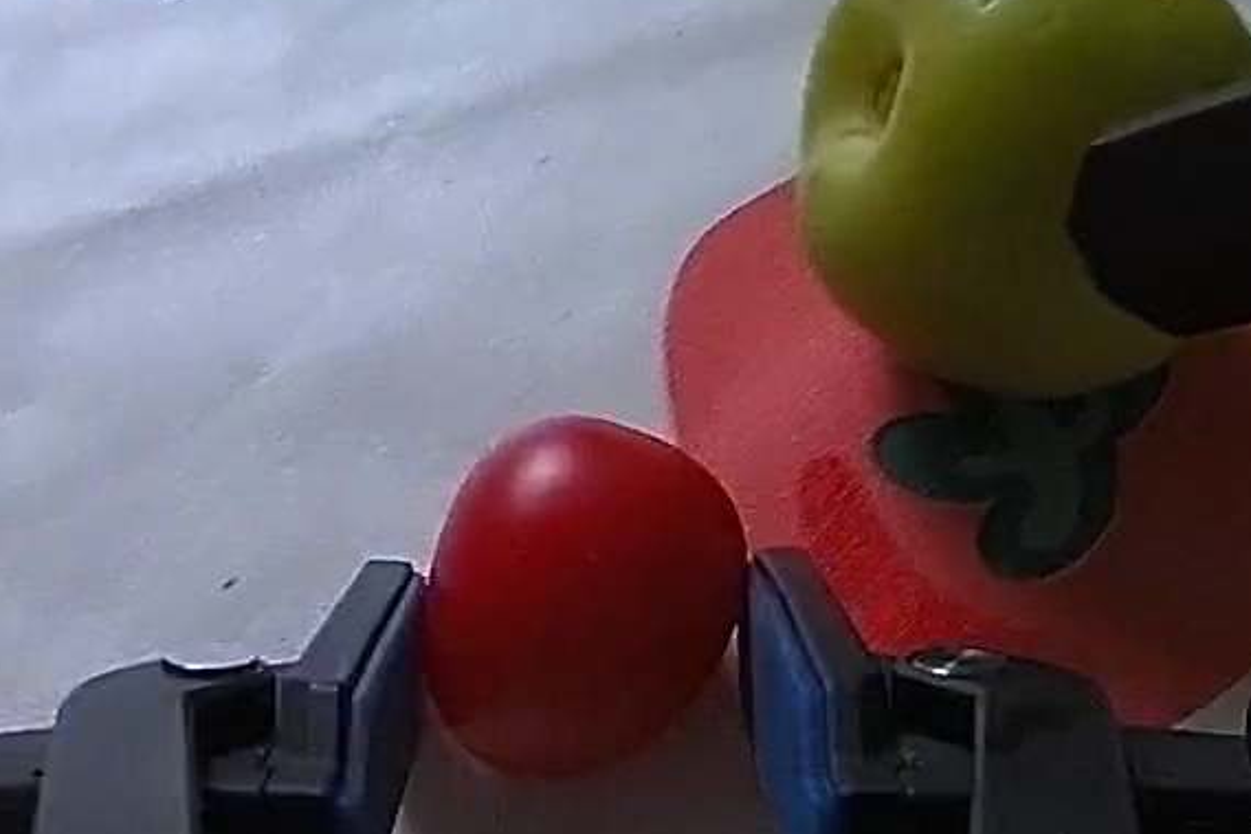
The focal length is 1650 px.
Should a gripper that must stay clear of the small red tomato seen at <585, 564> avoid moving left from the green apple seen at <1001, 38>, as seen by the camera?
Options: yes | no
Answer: yes
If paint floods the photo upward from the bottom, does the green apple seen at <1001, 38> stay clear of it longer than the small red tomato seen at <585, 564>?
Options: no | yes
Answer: yes
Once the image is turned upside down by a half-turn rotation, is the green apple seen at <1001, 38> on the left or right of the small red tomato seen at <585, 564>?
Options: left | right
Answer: left
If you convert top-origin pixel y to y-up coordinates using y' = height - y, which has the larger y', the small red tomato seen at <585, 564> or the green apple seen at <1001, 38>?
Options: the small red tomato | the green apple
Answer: the green apple
